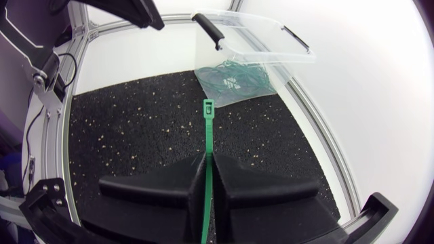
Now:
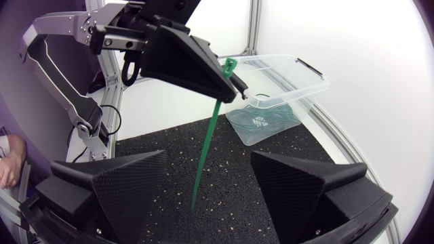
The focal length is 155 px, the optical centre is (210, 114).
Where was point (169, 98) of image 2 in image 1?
[136, 50]
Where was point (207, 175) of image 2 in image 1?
[165, 137]
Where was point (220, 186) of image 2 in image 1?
[180, 150]
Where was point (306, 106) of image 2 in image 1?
[283, 78]
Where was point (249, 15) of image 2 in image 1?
out of view
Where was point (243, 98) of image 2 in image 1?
[217, 49]
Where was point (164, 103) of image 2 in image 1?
[129, 55]
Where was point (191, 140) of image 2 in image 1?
[152, 95]
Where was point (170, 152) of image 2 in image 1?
[127, 108]
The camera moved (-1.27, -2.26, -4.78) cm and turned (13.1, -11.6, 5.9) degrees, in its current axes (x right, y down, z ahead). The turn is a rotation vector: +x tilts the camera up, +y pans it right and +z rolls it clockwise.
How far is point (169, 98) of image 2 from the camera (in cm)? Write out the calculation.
In image 1: (136, 50)
Lens distortion: too large to triangulate
Depth: about 57.1 cm
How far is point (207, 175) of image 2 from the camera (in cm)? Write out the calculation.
In image 1: (165, 137)
Lens distortion: small
Without the rotation = (165, 137) rotated by (-13.1, 11.6, -5.9) degrees = (200, 177)
Disparity in x = 200 - 207 = -7 px, too small to triangulate
Depth: about 33.9 cm
